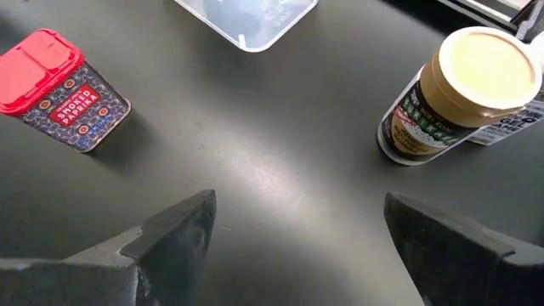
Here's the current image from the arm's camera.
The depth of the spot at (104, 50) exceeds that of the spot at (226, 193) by 0.05 m.
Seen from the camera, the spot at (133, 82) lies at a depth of 0.28 m.
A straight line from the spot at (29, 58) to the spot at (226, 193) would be 0.17 m long.
